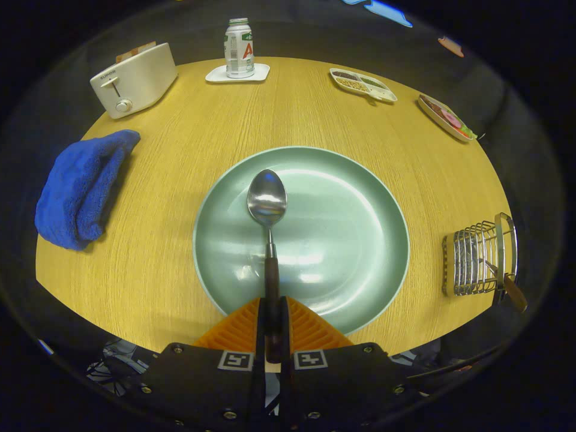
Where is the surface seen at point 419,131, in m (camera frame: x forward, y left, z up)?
(0.317, -0.302, 0.218)

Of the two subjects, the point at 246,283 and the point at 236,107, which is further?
the point at 236,107

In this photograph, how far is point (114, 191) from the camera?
6.64 inches

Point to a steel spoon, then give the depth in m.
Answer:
[267, 207], 0.173 m

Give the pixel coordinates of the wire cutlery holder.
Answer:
(477, 257)

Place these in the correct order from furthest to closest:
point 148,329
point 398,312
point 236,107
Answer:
point 236,107 > point 398,312 > point 148,329

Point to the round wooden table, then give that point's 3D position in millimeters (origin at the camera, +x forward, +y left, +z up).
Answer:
(174,180), at (189, 128, 48)

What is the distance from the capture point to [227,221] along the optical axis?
0.559 feet

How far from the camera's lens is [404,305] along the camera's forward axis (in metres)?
0.172

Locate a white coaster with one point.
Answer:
(260, 73)

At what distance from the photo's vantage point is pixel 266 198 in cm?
17.4

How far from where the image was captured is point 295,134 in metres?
0.244

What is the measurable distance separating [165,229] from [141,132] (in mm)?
200

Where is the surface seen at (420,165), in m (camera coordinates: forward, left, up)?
(0.267, -0.234, 0.102)

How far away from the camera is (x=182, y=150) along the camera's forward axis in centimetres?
20.5

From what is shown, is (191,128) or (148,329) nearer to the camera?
(148,329)

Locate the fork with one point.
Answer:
(511, 288)

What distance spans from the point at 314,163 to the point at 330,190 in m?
0.038

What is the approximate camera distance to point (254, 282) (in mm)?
158

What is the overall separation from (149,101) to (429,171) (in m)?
0.517

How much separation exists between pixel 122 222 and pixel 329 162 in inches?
9.84

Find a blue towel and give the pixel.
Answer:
(81, 189)

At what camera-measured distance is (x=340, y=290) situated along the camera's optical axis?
0.165m
